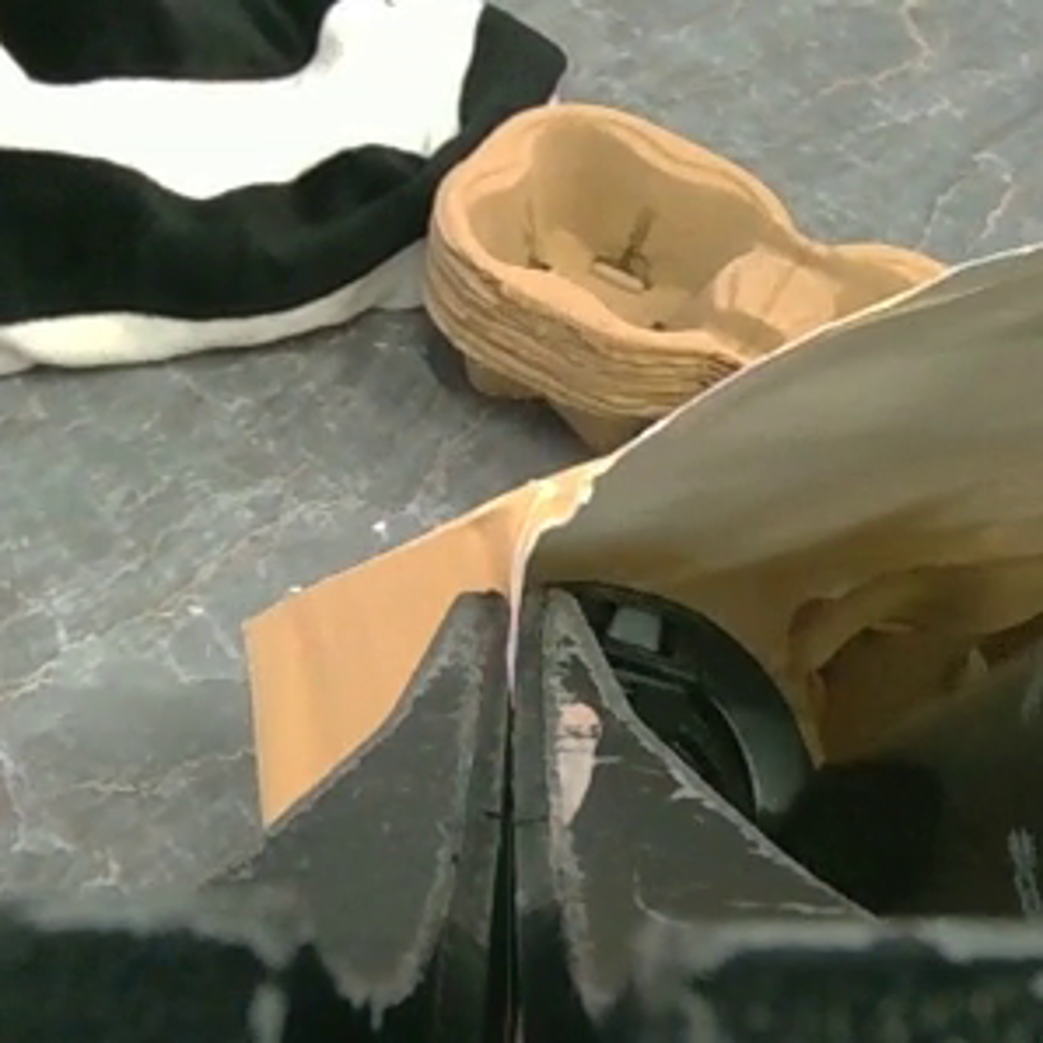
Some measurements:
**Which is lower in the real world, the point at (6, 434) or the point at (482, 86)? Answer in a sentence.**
The point at (6, 434) is lower.

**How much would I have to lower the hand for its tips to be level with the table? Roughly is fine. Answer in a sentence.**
I'd estimate 10 inches.

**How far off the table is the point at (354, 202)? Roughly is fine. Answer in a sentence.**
It's 2 inches up.

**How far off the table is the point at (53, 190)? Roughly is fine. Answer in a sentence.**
It's 3 inches up.

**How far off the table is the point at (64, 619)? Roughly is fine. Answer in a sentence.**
It's 0 inches up.

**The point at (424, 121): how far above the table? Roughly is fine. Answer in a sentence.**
Its height is 2 inches.

